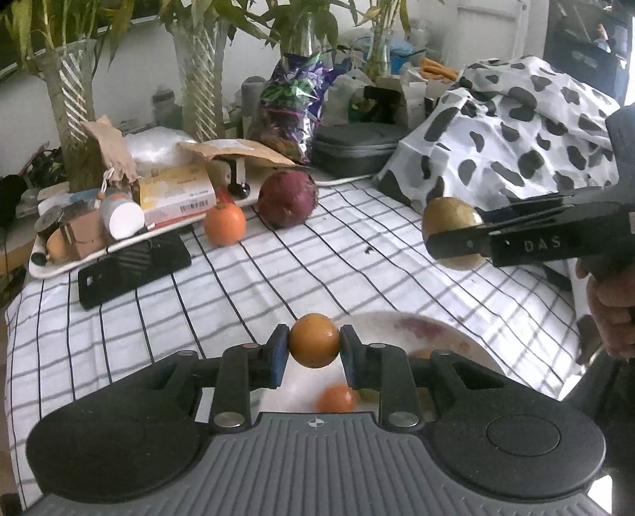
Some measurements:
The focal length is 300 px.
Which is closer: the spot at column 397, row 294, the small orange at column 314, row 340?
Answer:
The small orange at column 314, row 340.
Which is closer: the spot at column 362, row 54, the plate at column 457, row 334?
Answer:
The plate at column 457, row 334.
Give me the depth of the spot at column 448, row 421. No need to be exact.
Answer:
6 centimetres.
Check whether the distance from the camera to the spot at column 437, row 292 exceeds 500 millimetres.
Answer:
No.
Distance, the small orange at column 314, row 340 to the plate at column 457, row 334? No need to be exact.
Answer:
16 centimetres.
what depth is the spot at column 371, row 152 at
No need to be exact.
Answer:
46 centimetres.
